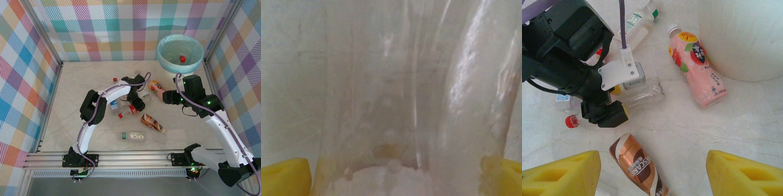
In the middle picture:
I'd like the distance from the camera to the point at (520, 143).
12.6 centimetres
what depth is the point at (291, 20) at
8.8 centimetres
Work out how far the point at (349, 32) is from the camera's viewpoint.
9.3 centimetres
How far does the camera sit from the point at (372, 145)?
10.8 centimetres
